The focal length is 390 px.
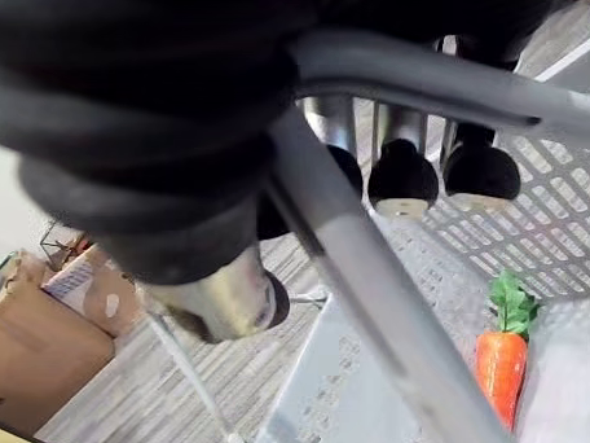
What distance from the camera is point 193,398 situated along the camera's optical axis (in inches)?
42.60

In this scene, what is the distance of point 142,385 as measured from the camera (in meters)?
1.259

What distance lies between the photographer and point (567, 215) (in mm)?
284

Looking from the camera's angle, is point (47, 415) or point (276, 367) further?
point (47, 415)

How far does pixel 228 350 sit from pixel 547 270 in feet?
3.021

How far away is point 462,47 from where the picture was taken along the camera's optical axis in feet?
0.277

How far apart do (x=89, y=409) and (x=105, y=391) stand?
0.248 feet

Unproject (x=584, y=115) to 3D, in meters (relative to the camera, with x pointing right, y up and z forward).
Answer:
(0.066, 0.024, 0.083)

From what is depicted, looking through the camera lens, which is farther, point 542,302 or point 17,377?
point 17,377

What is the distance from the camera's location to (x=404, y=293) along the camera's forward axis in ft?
0.239

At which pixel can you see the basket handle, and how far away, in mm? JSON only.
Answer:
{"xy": [391, 316], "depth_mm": 72}

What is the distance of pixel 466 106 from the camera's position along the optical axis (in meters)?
0.074

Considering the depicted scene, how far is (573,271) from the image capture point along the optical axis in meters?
0.312

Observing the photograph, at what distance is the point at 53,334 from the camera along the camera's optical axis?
136.0 centimetres

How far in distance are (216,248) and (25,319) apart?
4.998ft

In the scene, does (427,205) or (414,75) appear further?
(427,205)

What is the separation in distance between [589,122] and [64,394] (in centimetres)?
173.2

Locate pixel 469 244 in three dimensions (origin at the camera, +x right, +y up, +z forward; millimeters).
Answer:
(165, -21, 355)
